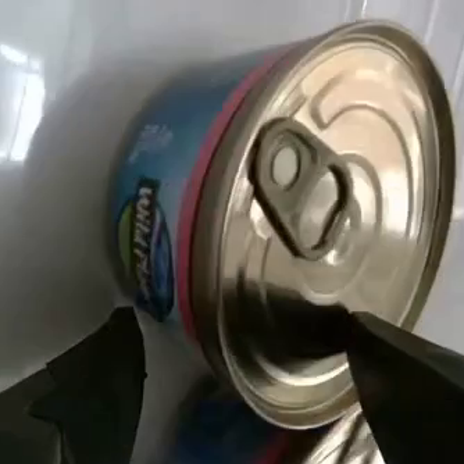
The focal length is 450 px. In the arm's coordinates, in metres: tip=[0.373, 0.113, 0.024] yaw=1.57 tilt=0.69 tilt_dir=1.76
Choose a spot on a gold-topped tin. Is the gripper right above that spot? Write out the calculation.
Gold-topped tin: at (313, 221)
Going straight down, the gripper lands at: (251, 328)
Gap right in the picture ≈ -0.001 m
Gap up in the picture ≈ 0.028 m
Picture right, in the arm's axes = (cos(yaw), sin(yaw)) = (cos(1.57), sin(1.57)) = (0.001, 1.000)
Picture up, in the arm's axes = (-sin(yaw), cos(yaw)) = (-1.000, 0.001)
Move = gap right × picture right + gap up × picture up = -0.001 × (0.001, 1.000) + 0.028 × (-1.000, 0.001) = (-0.028, -0.001) m
Goal = tip + move = (0.373, 0.113) + (-0.028, -0.001) = (0.345, 0.112) m
Length of the move = √((-0.028)² + (-0.001)²) = 0.028 m
Lined up (within 0.02 m)? 0.028 ≥ 0.02, so no
